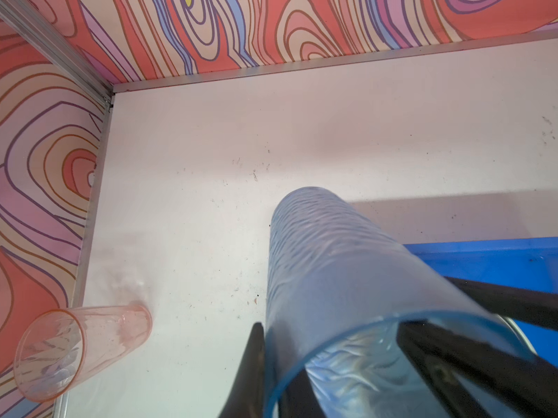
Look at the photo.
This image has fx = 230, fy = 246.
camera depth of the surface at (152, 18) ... 40.6 centimeters.
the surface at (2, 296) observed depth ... 34.2 centimeters.
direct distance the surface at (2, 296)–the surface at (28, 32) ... 40.9 centimeters.
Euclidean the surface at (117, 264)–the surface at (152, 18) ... 41.4 centimeters.
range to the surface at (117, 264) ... 40.7 centimeters.
